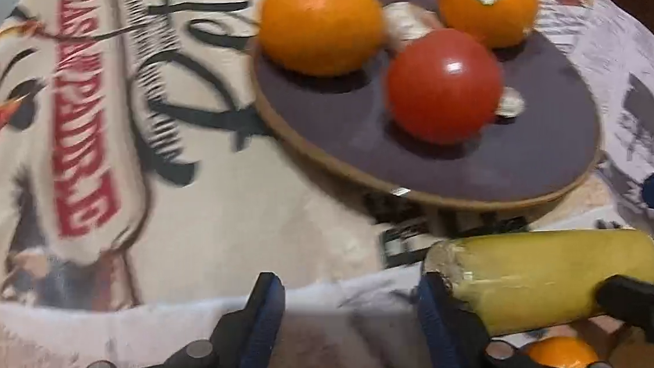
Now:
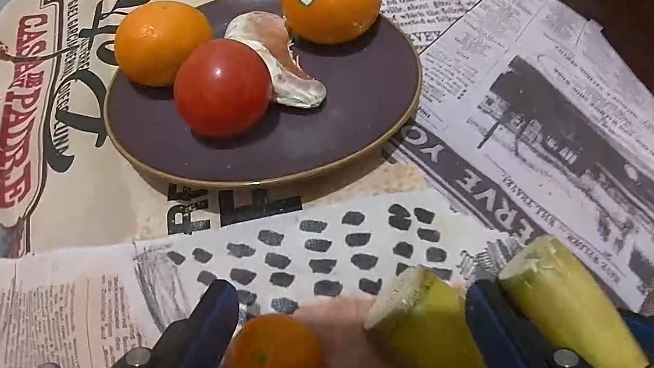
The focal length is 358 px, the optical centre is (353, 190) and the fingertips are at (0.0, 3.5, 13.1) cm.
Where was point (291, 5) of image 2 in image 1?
[460, 2]
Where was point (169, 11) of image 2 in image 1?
out of view
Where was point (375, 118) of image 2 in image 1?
[576, 133]
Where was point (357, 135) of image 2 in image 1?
[570, 150]
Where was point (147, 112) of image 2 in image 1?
[316, 107]
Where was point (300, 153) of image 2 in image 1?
[526, 169]
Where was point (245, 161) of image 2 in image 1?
[477, 177]
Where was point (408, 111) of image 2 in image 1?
[600, 126]
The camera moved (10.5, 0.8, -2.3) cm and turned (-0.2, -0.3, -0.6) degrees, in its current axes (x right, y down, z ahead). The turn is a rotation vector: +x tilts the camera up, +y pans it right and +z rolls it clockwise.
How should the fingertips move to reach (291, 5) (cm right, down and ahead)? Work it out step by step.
Same point in image 1: (460, 2)
Lens distortion: too large to triangulate
Depth ≈ 20.0 cm
Right of the camera ≈ -3.9 cm
Down from the camera ≈ -11.6 cm
Offset = (right, down, depth) − fingertips = (-3.9, -11.6, 20.0) − (0.0, 3.5, 13.1) = (-3.9, -15.1, 6.9) cm
Between the fingers? no
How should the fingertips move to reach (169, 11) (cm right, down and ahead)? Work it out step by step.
Same point in image 1: out of view, so can't triangulate
Depth ≈ 17.2 cm
Right of the camera ≈ -10.9 cm
Down from the camera ≈ -10.6 cm
Offset = (right, down, depth) − fingertips = (-10.9, -10.6, 17.2) − (0.0, 3.5, 13.1) = (-10.9, -14.1, 4.1) cm
Between the fingers? no
